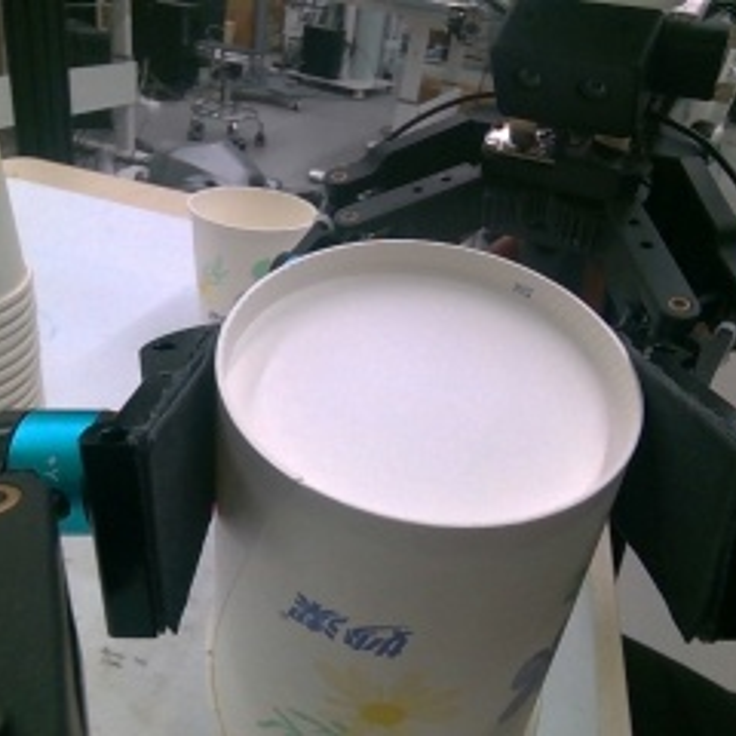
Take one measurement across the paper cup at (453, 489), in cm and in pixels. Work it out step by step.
Physical size ~ 4.6 cm
Edge pixels: (217, 487), (613, 492)
Apparent size = sqrt((613 - 217)**2 + (492 - 487)**2) = 396 px
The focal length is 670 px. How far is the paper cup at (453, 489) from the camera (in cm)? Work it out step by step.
Depth = focal length * physical size / apparent size = 670 * 4.6 / 396 = 7.8 cm
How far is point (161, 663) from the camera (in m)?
0.222
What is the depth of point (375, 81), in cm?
426.9
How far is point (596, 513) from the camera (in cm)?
7.3
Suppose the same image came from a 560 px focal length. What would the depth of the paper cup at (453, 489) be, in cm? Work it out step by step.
Depth = focal length * physical size / apparent size = 560 * 4.6 / 396 = 6.5 cm
